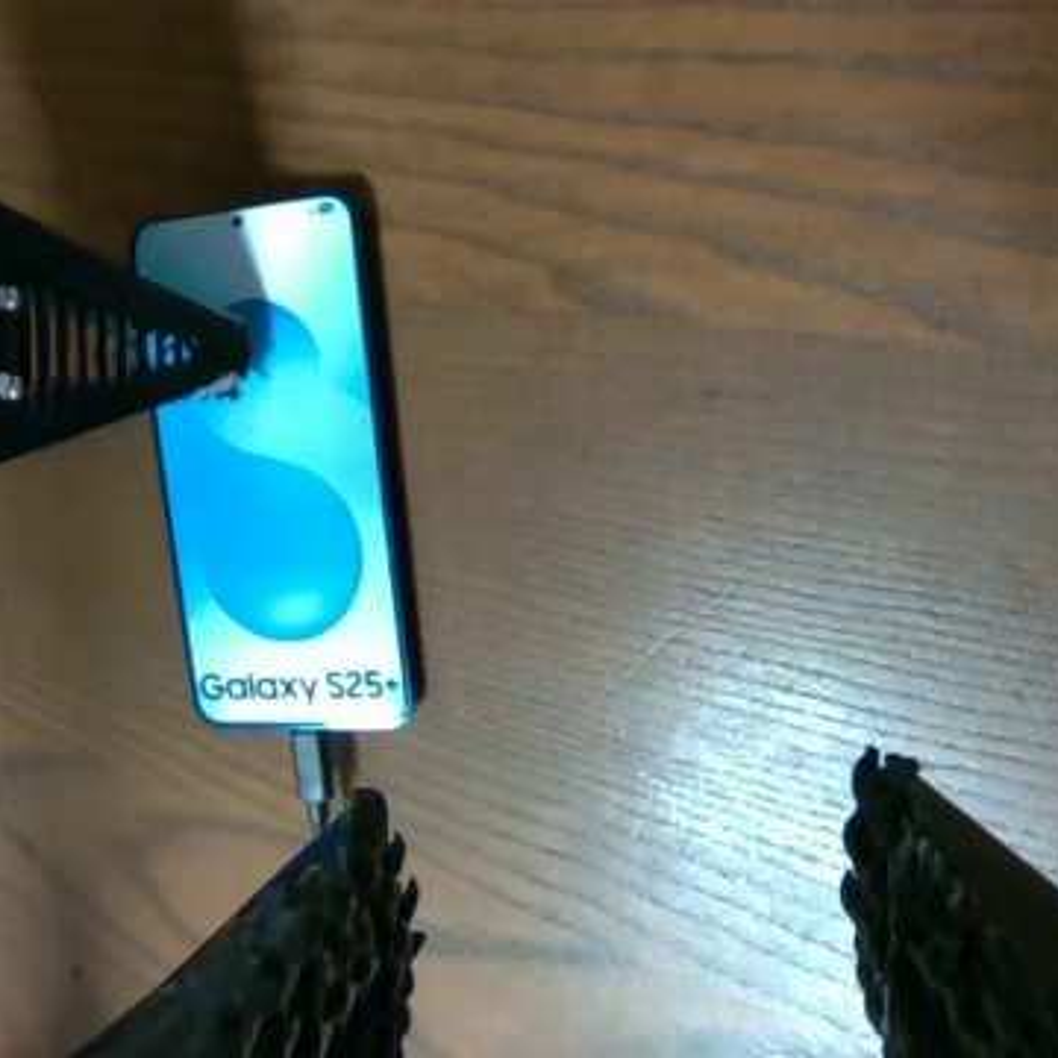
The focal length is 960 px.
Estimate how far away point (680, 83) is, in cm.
22.8
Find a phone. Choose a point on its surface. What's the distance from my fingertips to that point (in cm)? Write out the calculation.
Where the fingertips would meet: pixel (594, 874), depth: about 9.5 cm
Phone: pixel (283, 456), depth: about 28.3 cm
Forward = object depth - fingertip depth = 28.3 - 9.5 = 18.8 cm
Right of the fingertips: about -9.3 cm
Down from the fingertips: about -5.5 cm
Straight-line distance = sqrt(forward^2 + right^2 + down^2) = sqrt(18.8^2 + (-9.3)^2 + (-5.5)^2) = 21.7 cm
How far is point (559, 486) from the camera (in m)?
0.26
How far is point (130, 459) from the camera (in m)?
0.33
